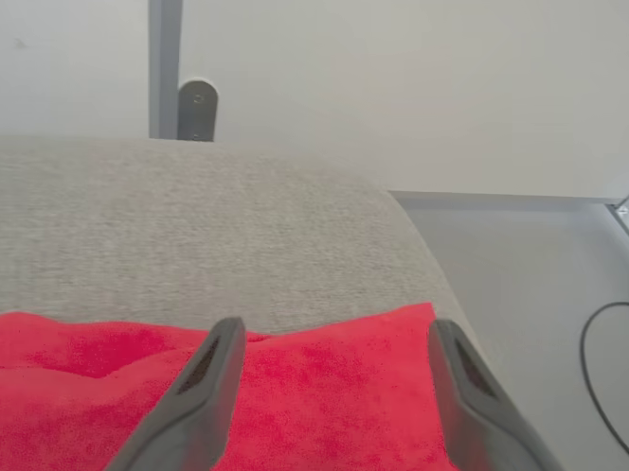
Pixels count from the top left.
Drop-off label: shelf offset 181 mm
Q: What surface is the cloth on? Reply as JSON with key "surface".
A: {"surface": "grey fabric-like surface with a rounded corner"}
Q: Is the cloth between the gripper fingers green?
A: No, it's red.
Q: How far from the camera would you say the spot at (116,119) is?
A: Roughly 48.3 centimeters
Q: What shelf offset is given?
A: 181 mm
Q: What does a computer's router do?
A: Directs data between networks.
Q: What is the depth value of the garment at (9,441)?
A: Roughly 14.1 centimeters
Q: Checking: how far is the spot at (171,245) from my camera right now?
A: Roughly 26.2 centimeters
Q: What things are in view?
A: A red cloth, a grey fabric-like surface, pale panels, a dark rounded metal tab, a thin dark cable and two gripper fingers.
